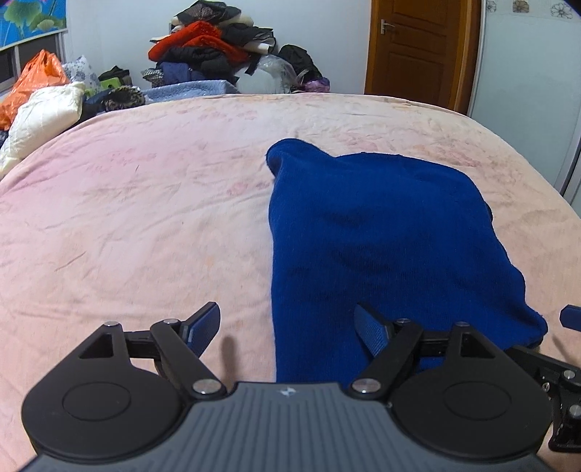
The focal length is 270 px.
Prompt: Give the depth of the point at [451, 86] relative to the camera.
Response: 187.3 cm

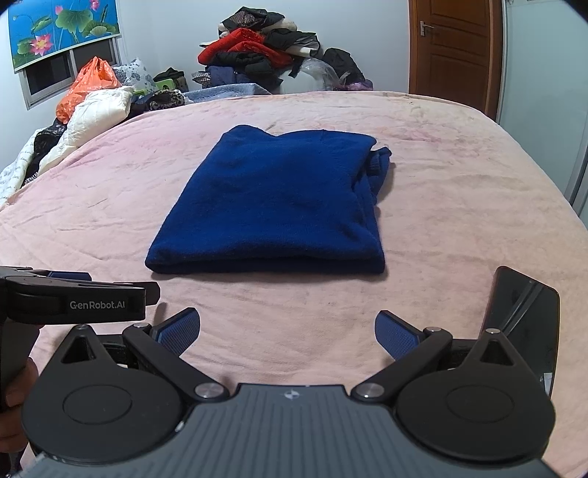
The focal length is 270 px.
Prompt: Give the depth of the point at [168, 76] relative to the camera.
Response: 232.3 cm

